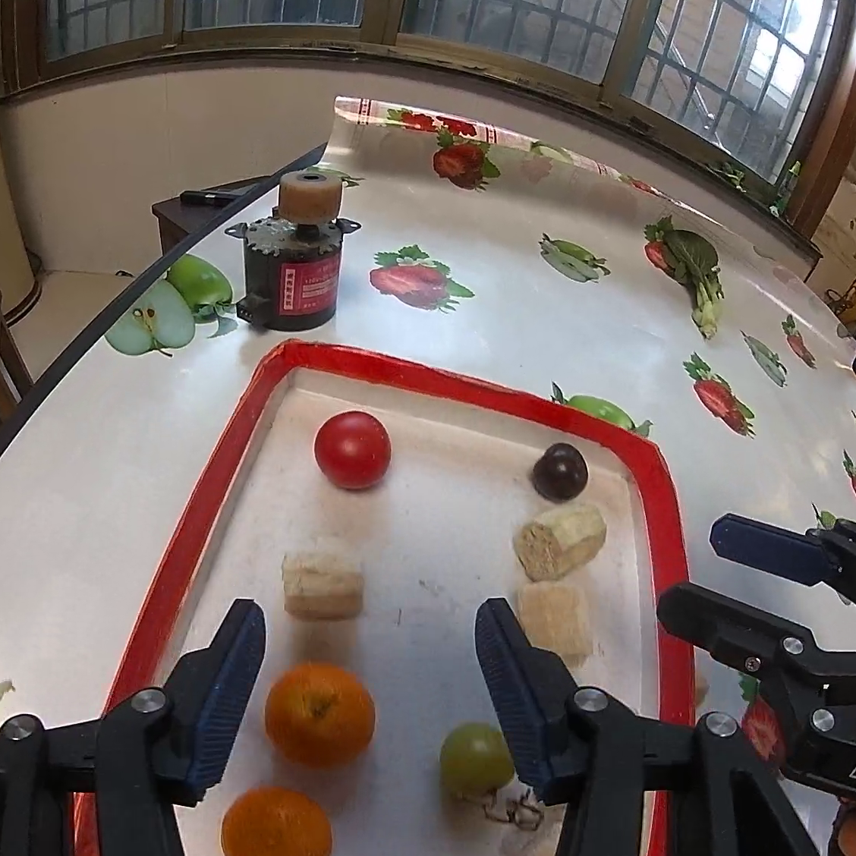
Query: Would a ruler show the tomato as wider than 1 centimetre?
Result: Yes
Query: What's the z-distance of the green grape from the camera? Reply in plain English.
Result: Looks like 13.0 centimetres.
